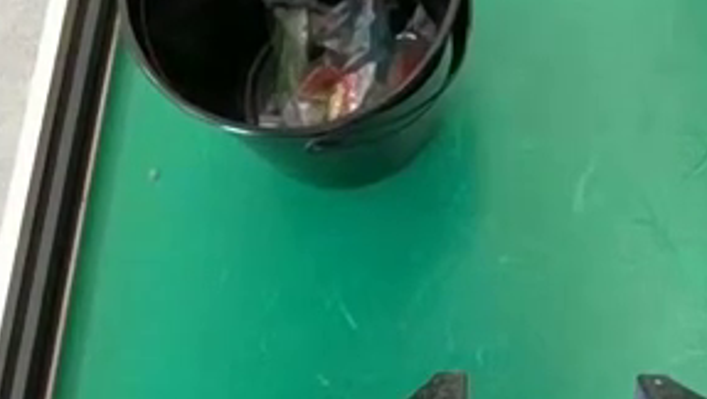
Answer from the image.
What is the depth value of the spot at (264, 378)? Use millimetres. Roughly 418 millimetres
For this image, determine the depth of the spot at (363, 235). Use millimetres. Roughly 432 millimetres
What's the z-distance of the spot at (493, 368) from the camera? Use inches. Roughly 15.6 inches
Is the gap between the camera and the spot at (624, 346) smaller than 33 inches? Yes
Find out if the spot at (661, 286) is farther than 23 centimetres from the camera Yes
